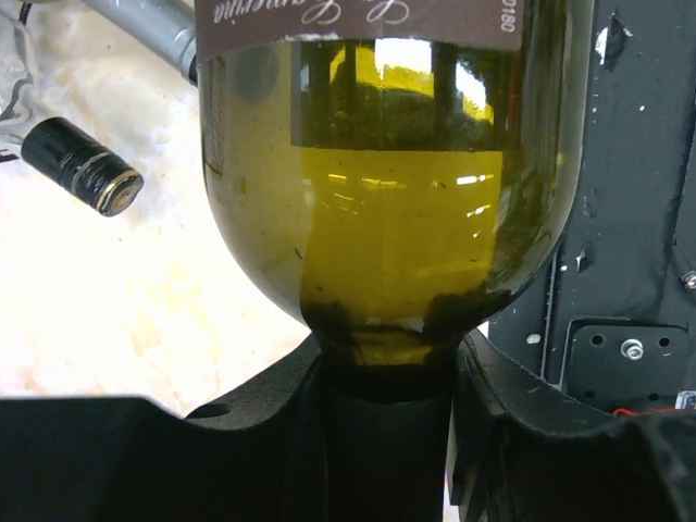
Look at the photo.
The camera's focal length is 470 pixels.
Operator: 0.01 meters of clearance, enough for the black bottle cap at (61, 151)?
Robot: Nope
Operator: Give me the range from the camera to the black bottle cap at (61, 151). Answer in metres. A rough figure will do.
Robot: 0.23 meters
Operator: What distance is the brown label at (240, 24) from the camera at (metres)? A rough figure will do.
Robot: 0.08 meters
